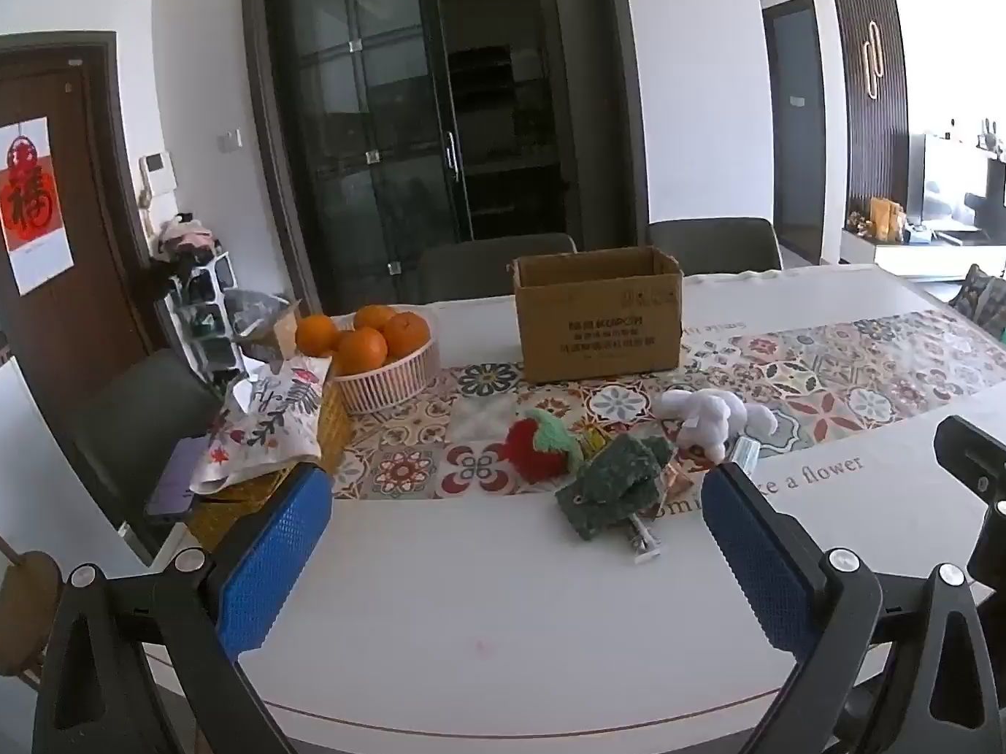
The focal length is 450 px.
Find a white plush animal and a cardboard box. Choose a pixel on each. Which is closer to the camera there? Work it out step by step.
White plush animal: at (717, 417), depth: about 45.0 cm
Cardboard box: at (596, 314), depth: about 60.0 cm
Compare the depths: 45.0 < 60.0
Answer: white plush animal
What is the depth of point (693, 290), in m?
0.89
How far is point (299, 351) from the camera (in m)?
0.69
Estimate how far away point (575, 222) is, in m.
1.97
